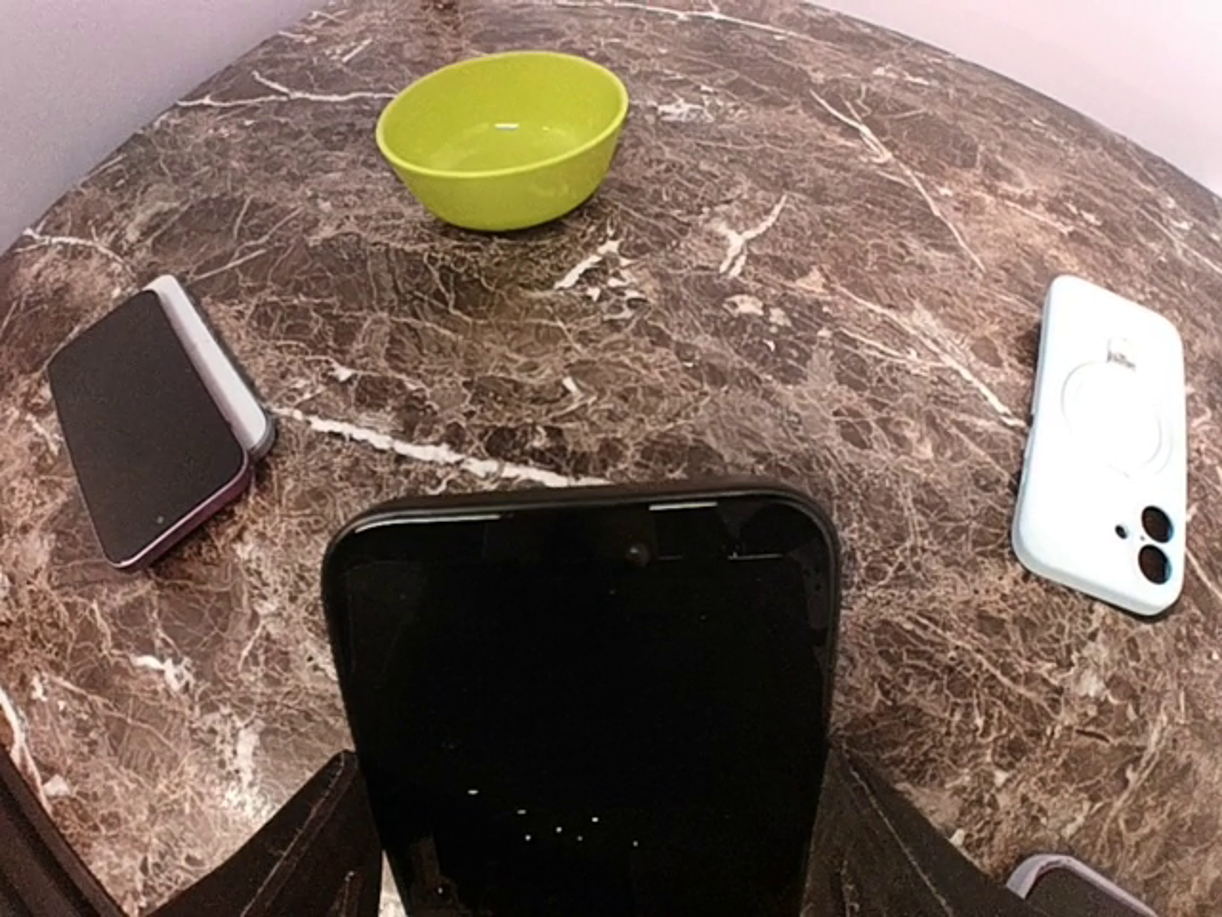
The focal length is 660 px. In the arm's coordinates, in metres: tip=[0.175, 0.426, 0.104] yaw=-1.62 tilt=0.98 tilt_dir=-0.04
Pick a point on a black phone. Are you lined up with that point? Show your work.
Black phone: at (583, 669)
Where the gripper would land if it went straight down: (595, 792)
Gap right in the image ≈ -0.002 m
Gap up in the image ≈ 0.017 m
Image right, in the arm's axes = (cos(yaw), sin(yaw)) = (cos(-1.62), sin(-1.62)) = (-0.049, -0.999)
Image up, in the arm's axes = (-sin(yaw), cos(yaw)) = (0.999, -0.049)
Move = gap right × image right + gap up × image up = -0.002 × (-0.049, -0.999) + 0.017 × (0.999, -0.049) = (0.017, 0.001) m
New position = tip + move = (0.175, 0.426) + (0.017, 0.001) = (0.192, 0.427) m
Length of the move = √(0.017² + 0.001²) = 0.017 m
Lined up (within 0.02 m)? 0.017 < 0.02, so yes
